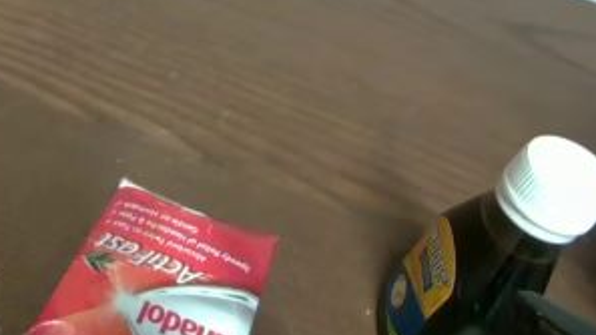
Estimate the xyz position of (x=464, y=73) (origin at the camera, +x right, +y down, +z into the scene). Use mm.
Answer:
(111, -66, 472)

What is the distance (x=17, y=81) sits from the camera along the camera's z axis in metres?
0.320

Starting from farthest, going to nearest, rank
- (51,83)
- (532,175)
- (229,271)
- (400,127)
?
(400,127), (51,83), (229,271), (532,175)

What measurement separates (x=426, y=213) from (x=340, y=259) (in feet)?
0.214

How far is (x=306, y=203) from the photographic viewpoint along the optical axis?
13.22 inches

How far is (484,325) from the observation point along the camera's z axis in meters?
0.255

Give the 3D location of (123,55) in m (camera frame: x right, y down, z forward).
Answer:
(-0.101, -0.065, 0.364)

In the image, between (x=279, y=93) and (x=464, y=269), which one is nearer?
(x=464, y=269)

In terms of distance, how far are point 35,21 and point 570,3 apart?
0.467 m

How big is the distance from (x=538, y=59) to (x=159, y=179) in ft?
1.088

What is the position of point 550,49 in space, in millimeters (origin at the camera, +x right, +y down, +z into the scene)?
(189, -92, 536)

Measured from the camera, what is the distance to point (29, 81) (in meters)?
0.323

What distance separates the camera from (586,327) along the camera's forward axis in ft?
0.293

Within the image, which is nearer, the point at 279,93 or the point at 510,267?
the point at 510,267

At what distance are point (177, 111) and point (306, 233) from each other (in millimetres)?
94

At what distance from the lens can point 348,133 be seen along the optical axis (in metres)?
0.384

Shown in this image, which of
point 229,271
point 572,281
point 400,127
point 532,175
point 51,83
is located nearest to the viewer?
point 532,175

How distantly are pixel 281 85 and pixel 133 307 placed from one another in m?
0.202

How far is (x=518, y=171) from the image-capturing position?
0.227 metres

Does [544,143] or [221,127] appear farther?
[221,127]

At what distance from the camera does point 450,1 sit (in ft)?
1.776

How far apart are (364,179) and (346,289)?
0.243 ft

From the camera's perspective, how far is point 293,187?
34.0 centimetres
